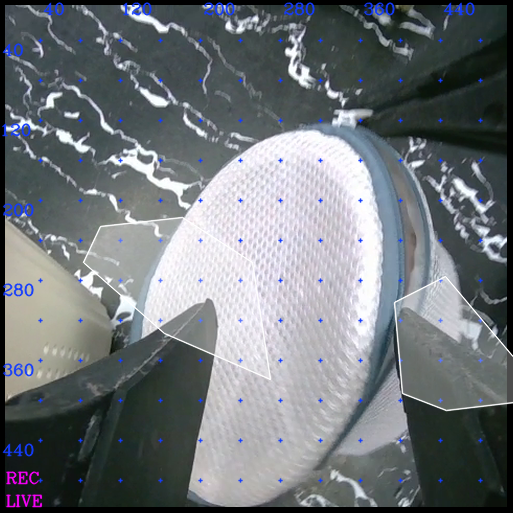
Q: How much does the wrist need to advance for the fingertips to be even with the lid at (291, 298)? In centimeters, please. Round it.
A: 1 cm
